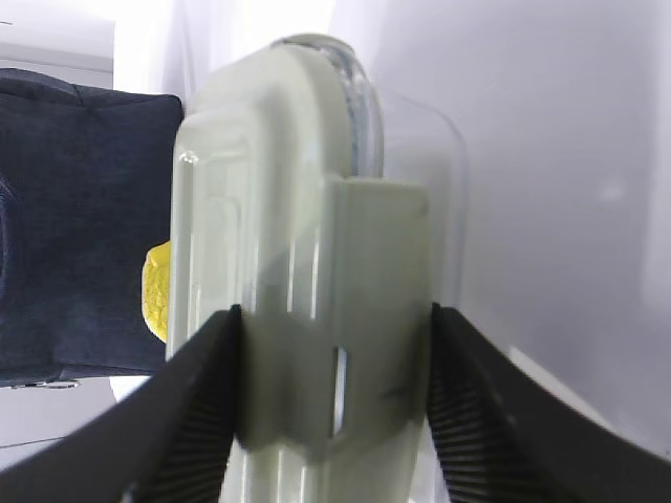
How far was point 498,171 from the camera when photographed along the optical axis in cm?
13.0

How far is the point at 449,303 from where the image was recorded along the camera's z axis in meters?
0.146

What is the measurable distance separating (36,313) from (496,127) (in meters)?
0.351

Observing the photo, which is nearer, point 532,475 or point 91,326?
point 532,475

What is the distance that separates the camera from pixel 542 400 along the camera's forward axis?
79 millimetres

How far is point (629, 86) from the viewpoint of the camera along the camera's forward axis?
0.099 meters

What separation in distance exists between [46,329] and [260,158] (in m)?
0.346

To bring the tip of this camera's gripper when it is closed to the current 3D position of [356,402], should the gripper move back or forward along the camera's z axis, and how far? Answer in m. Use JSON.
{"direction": "back", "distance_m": 0.027}

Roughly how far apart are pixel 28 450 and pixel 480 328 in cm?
112.8

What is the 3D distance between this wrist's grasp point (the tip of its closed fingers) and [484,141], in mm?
64

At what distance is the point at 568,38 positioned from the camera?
111 mm

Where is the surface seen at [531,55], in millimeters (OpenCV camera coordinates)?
(45, -41, 121)

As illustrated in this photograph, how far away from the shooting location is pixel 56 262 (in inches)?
14.13

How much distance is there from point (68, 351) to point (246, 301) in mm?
346

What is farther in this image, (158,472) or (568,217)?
(568,217)

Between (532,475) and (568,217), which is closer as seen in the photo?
(532,475)

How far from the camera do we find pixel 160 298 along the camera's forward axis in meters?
0.330

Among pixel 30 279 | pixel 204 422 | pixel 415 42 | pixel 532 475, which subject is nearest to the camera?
pixel 532 475

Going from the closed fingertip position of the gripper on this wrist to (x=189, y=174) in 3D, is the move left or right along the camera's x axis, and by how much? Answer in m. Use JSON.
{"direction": "left", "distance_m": 0.042}

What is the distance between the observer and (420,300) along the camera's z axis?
0.325 ft

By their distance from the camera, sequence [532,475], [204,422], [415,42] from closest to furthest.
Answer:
1. [532,475]
2. [204,422]
3. [415,42]

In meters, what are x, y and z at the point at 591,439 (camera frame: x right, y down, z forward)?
(0.033, 0.027, 0.068)

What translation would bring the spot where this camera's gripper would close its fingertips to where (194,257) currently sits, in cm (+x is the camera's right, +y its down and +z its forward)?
(-4.0, -1.8, 2.7)

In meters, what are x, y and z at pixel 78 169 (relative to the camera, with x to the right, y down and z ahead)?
(-0.188, -0.046, 0.374)

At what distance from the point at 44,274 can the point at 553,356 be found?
0.343 m

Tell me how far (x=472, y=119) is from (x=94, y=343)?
1.174ft

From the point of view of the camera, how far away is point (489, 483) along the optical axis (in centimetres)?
7.7
